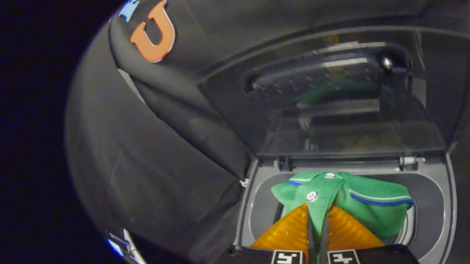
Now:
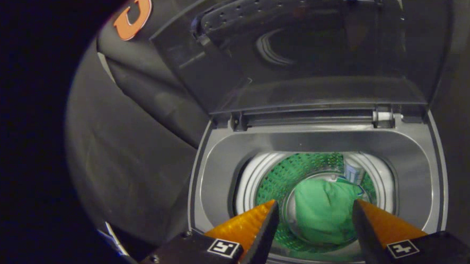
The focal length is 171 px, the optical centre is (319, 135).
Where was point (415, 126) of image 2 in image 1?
[434, 166]
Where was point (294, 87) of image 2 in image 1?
[335, 136]
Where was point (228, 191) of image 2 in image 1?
[273, 218]
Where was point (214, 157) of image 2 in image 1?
[262, 191]
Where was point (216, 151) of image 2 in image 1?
[264, 186]
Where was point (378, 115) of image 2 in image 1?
[404, 160]
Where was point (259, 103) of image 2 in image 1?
[303, 147]
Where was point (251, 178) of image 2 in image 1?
hidden
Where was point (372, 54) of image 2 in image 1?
[401, 109]
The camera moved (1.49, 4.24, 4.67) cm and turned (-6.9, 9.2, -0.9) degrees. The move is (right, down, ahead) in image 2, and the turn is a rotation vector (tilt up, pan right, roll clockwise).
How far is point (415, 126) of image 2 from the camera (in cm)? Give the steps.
In image 1: (434, 166)
Lens distortion: too large to triangulate
Depth by eye ≈ 21.2 cm
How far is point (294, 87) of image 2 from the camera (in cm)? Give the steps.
In image 1: (335, 136)
Lens distortion: too large to triangulate
Depth by eye ≈ 21.7 cm
